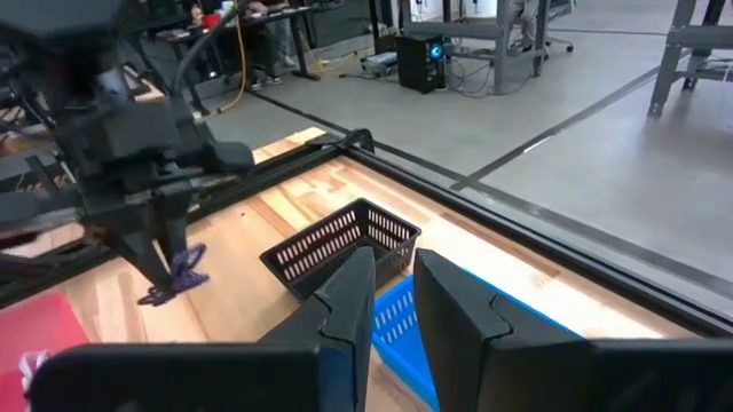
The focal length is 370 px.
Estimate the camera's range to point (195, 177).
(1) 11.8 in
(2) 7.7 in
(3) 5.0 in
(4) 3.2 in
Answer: 1
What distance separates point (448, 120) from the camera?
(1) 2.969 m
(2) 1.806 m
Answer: 1
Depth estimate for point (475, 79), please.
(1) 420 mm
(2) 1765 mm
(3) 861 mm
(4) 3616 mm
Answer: 4
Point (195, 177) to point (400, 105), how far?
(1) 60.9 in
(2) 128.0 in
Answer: 2
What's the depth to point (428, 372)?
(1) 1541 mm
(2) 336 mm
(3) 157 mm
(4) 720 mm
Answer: 2
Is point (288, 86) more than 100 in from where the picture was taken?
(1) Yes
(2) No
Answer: 1
